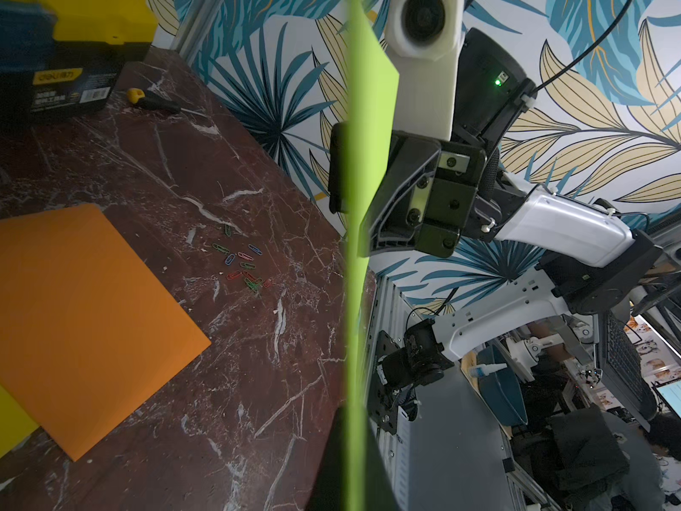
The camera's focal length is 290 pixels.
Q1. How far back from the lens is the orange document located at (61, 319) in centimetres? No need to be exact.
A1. about 28 cm

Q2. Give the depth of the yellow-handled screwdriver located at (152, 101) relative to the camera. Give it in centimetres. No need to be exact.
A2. about 49 cm

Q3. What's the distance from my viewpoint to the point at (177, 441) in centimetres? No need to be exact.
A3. about 29 cm

